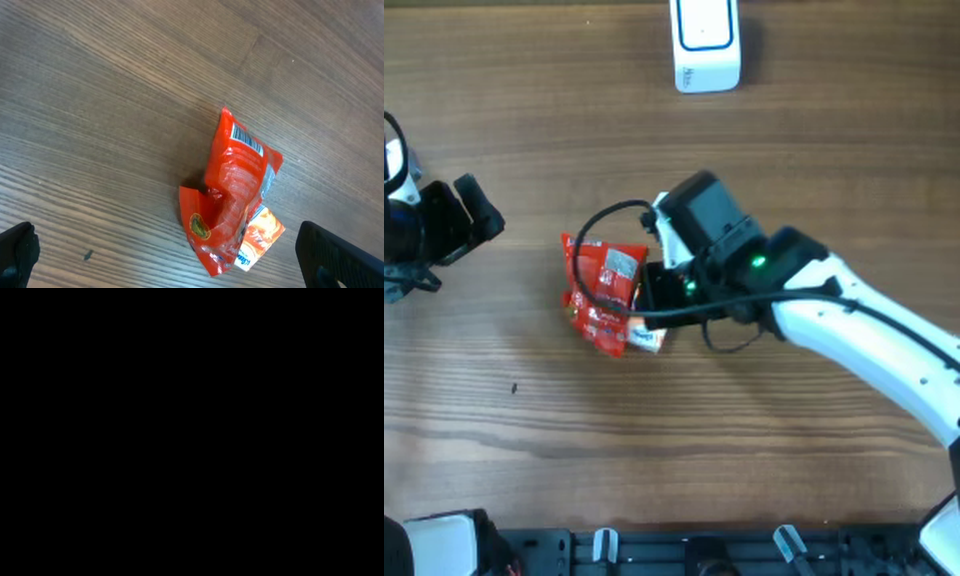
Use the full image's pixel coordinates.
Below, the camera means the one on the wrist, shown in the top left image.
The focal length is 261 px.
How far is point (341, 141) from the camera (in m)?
0.33
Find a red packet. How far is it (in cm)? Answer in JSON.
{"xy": [235, 180], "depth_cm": 24.0}
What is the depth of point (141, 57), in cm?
23.9
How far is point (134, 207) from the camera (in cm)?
27.2
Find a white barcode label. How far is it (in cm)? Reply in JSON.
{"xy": [247, 142], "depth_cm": 25.1}
